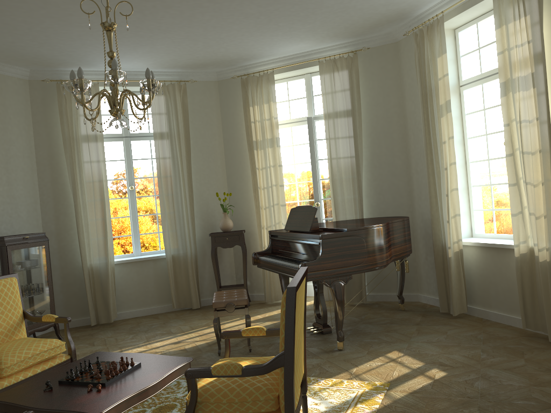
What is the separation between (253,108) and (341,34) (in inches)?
66.2

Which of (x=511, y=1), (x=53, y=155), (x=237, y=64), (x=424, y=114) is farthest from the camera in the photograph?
(x=237, y=64)

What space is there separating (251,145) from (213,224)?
1.38m

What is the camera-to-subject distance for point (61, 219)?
6.70 m

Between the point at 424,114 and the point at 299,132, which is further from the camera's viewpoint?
the point at 299,132

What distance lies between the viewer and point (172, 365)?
3.15 metres

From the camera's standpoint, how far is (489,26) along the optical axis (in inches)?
209

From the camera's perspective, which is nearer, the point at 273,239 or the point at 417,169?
the point at 273,239

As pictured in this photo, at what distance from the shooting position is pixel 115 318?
6.74m

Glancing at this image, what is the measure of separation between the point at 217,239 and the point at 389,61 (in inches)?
137

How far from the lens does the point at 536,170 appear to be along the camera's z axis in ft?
14.2

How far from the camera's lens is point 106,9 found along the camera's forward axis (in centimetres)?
346

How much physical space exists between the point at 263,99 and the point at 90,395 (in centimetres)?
515

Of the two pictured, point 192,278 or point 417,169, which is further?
point 192,278

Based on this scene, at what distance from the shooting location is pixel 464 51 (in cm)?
569

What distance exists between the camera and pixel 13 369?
3.45 metres

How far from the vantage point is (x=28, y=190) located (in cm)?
646

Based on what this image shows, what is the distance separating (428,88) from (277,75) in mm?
2421

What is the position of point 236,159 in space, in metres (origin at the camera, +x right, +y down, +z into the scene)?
(-0.61, -0.74, 7.46)

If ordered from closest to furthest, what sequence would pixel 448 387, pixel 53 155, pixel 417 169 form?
1. pixel 448 387
2. pixel 417 169
3. pixel 53 155

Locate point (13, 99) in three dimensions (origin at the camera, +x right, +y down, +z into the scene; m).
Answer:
(-3.50, -1.42, 6.36)

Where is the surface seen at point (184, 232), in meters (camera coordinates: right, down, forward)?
(-1.36, 0.38, 7.10)

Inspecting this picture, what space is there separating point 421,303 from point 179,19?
4.59 m
